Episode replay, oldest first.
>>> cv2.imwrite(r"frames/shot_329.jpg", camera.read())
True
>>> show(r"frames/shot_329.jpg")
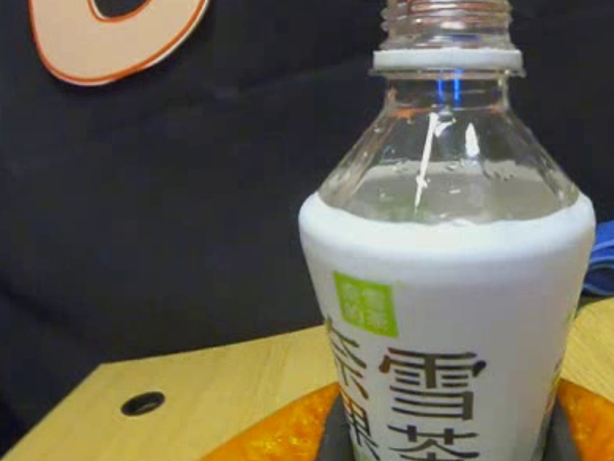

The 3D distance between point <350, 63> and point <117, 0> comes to 28.4 centimetres.
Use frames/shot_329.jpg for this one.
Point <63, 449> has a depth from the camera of 39.9 centimetres.
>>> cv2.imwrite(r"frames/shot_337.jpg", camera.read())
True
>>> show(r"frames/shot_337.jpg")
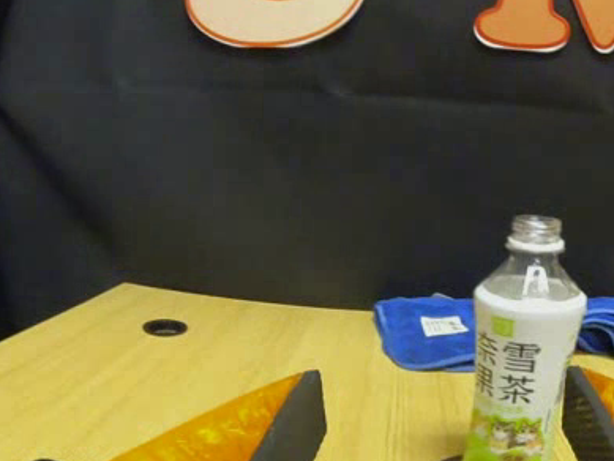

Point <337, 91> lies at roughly 56.1 centimetres from the camera.
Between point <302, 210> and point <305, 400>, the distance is 47.5 centimetres.
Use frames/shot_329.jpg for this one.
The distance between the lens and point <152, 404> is 47.1 centimetres.
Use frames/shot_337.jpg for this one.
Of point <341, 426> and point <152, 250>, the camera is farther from point <152, 250>.
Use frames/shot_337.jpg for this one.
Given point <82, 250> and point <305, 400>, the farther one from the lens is point <82, 250>.
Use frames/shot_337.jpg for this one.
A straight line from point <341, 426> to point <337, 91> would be 40.4 centimetres long.
